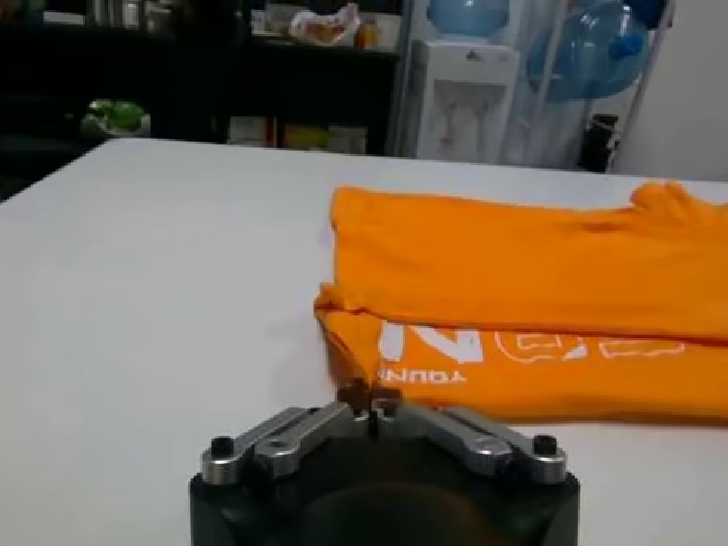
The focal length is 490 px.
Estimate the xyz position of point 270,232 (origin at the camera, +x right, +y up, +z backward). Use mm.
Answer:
(-77, 33, -399)

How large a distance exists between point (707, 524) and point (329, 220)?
32.4cm

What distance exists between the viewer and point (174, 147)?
58.4 centimetres

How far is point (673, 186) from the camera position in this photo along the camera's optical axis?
54.9cm

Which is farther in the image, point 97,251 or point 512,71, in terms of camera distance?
point 512,71

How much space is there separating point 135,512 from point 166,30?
1734 mm

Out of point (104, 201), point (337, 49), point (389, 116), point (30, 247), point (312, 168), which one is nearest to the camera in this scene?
point (30, 247)

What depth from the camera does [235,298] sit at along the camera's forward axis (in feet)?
1.002

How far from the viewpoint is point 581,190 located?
0.578m

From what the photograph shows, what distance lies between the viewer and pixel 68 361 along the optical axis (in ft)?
0.787

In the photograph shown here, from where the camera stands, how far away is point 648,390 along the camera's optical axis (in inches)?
10.16

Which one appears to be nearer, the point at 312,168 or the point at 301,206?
the point at 301,206

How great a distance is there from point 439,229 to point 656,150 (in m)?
2.126

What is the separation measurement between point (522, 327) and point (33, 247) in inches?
13.41

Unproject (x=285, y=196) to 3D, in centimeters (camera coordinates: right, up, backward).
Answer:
(-7.7, 7.4, -47.2)

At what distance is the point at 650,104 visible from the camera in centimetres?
203.0

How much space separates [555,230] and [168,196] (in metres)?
0.357

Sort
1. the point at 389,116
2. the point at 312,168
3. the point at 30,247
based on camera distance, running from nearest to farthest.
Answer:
the point at 30,247 → the point at 312,168 → the point at 389,116

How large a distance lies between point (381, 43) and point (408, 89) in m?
0.178

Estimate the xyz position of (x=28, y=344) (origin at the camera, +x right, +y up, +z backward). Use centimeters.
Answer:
(-17.7, -3.8, -24.7)

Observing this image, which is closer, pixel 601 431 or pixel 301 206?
pixel 601 431

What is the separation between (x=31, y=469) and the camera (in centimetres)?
18.4

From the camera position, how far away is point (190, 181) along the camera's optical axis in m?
0.485
